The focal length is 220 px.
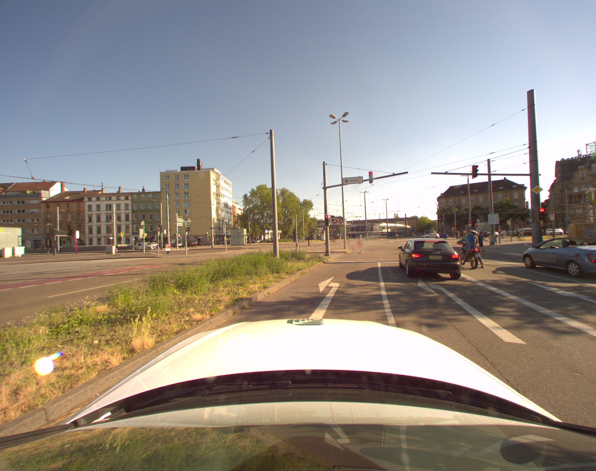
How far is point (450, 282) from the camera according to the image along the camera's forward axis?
7106 mm

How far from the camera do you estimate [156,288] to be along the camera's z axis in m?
6.50

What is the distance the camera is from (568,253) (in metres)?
8.15

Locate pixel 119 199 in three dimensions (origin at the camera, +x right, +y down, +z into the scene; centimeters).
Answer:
(-5578, -1035, 6816)

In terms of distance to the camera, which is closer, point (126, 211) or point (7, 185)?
point (126, 211)

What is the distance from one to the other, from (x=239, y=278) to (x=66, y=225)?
92.3 metres

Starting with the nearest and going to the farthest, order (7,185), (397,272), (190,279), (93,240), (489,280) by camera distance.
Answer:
(190,279) → (489,280) → (397,272) → (93,240) → (7,185)

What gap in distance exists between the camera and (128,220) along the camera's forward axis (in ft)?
223

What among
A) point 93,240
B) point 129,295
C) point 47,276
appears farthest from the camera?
point 93,240

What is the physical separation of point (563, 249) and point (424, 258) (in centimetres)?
576

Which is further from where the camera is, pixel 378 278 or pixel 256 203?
pixel 256 203

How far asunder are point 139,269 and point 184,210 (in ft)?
202

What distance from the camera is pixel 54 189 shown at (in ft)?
235

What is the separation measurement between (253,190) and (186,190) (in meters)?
20.4

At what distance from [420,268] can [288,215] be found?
72.5 meters

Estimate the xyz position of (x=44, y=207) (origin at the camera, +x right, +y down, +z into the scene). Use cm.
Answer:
(-7874, -819, 6826)

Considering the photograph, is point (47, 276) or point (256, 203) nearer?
point (47, 276)

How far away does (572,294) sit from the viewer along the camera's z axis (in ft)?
18.3

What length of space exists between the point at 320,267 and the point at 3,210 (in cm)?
10942

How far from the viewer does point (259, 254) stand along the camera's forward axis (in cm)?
1232

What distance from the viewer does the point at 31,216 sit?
2689 inches

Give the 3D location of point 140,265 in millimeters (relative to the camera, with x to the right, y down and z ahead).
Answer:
(-11324, 2151, 15613)

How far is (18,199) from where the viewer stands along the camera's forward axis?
68.4 m
